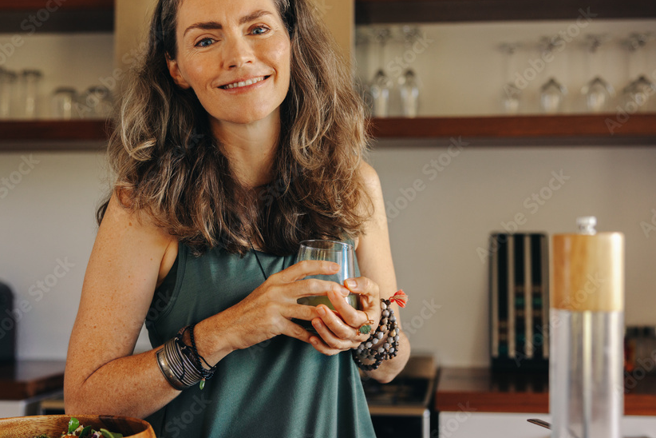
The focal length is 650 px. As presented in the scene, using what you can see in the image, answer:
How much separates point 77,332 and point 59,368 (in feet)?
5.42

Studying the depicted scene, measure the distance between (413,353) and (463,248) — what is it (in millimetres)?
457

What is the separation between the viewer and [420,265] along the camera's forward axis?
262 cm

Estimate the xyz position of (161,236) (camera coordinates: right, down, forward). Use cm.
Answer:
(-28, 3, 109)

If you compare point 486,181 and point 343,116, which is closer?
point 343,116

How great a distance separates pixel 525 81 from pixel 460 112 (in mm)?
277

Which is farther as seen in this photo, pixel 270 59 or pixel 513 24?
pixel 513 24

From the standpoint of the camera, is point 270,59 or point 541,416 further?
point 541,416

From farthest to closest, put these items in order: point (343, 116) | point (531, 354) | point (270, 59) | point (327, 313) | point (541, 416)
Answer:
point (531, 354), point (541, 416), point (343, 116), point (270, 59), point (327, 313)

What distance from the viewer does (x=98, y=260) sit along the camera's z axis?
3.41ft

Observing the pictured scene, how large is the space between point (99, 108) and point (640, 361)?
7.20 feet

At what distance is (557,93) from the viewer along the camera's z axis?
2.38 m

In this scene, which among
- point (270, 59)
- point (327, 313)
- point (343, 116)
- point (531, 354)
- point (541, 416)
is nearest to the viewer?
point (327, 313)

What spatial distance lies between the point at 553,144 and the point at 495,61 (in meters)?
0.42

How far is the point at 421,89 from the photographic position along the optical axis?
2.63 metres

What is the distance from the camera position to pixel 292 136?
1213 millimetres

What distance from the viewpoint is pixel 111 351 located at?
1.02 m

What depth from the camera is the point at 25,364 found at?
2629mm

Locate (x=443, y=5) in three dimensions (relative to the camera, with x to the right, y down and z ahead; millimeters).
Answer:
(428, -789, 2399)

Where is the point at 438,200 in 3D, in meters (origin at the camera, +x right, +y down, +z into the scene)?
(0.44, -0.08, 2.61)

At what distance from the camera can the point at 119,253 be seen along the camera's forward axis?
1.04 meters

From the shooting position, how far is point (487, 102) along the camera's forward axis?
8.50ft

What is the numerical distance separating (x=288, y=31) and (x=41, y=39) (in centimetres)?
202
